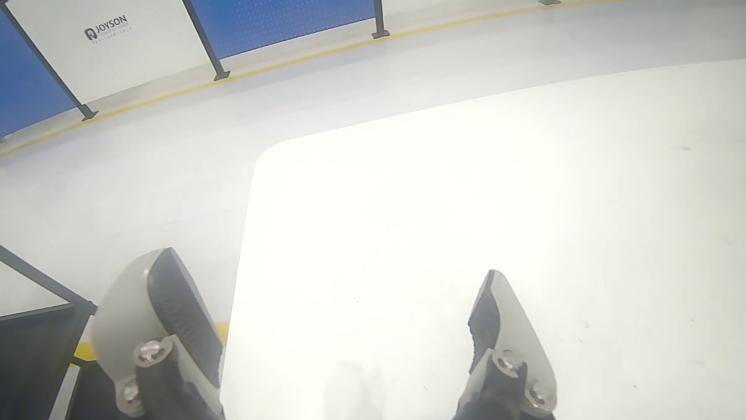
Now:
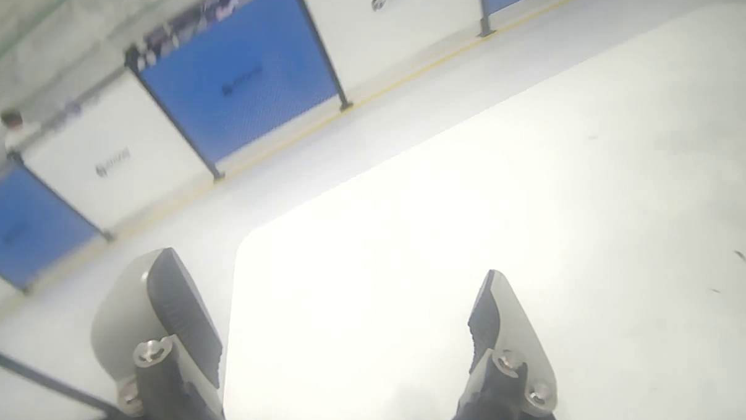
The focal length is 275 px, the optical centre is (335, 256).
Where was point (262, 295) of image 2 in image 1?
[283, 225]
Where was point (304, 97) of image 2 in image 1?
[340, 6]
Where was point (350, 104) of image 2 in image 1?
[385, 33]
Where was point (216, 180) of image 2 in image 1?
[218, 78]
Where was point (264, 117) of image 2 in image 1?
[288, 17]
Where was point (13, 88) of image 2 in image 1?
out of view
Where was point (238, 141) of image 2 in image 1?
[251, 38]
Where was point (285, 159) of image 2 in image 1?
[301, 77]
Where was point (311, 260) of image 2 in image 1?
[345, 200]
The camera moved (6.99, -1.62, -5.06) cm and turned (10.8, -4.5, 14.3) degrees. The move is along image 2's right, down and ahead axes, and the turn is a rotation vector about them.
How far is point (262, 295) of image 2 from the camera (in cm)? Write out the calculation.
In image 1: (283, 225)
Lens distortion: small
With the camera's turn undone = (283, 225) rotated by (-10.8, 4.5, -14.3) degrees = (305, 288)
Disparity in x = 305 − 262 = 43 px
Pixels from centre = 305 − 335 = -30 px
Depth = (focal length × move right − pixels from centre × move ahead) / disparity = (275 × 6.99 − (-30) × (-5.06)) / 43 = (1922.25 − 151.8) / 43 = 1770.45 / 43 = 41.2 cm
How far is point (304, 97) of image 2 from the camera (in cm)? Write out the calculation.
In image 1: (340, 6)
Lens distortion: small
With the camera's turn undone = (340, 6) rotated by (-10.8, 4.5, -14.3) degrees = (312, 91)
Disparity in x = 312 − 304 = 8 px, too small to triangulate
Depth ≈ 233.5 cm
